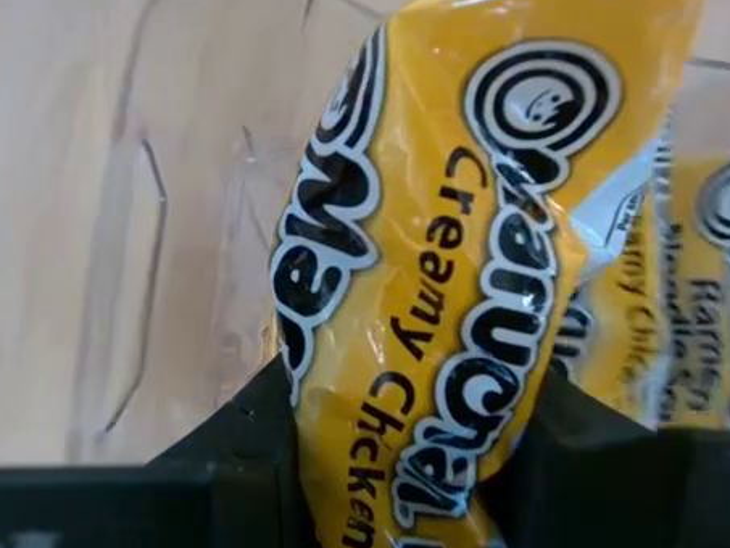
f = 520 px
Between the point at (13,190) and the yellow Maruchan packet near (484,260), which is at greater depth?

the point at (13,190)

How far is the point at (42,15) from me, looking through this camera?

217 mm

What's the camera's distance to the point at (202,83)?

224 mm

how far away is the point at (252,76) from the camera in this shot

227 mm

Which is the closer of the two, the point at (543,234) or the point at (44,268)?

the point at (543,234)

What depth would a depth sensor at the camera report for the point at (134,71)?

220 mm

